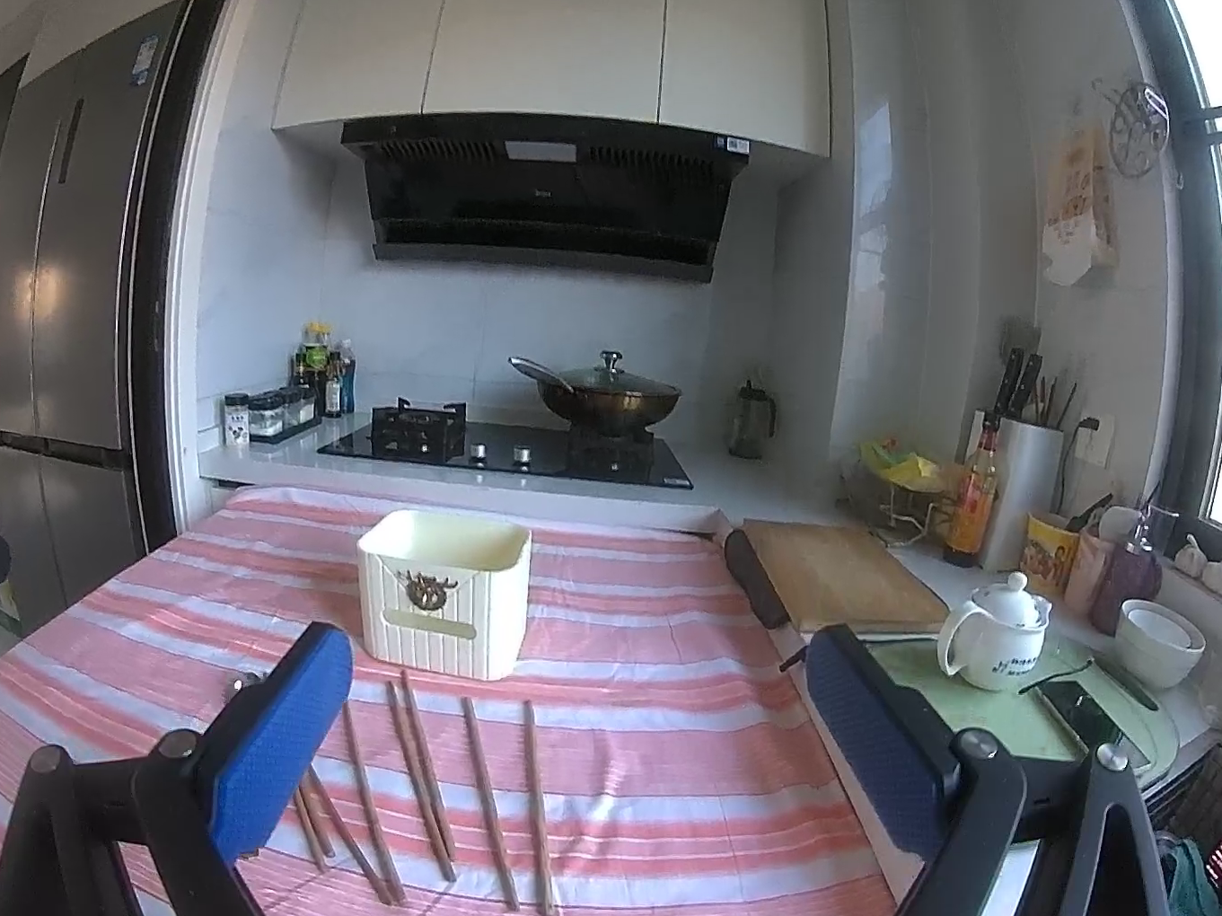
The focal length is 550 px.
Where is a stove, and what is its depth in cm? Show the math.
Pixel: (414, 435)
Edge pixels: (366, 426), (675, 458)
Size in pixels = sqrt((675 - 366)**2 + (458 - 426)**2) = 311 px
Physical size ~ 70.3 cm
Depth = focal length * physical size / size in pixels = 550 * 70.3 / 311 = 124.3 cm
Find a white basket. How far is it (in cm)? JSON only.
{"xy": [443, 580], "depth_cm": 48.9}
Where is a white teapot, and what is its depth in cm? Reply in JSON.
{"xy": [992, 637], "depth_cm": 37.2}
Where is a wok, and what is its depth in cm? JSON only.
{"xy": [613, 402], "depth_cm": 110.4}
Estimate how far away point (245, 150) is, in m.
0.895
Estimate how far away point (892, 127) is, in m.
0.846
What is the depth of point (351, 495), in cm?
92.1
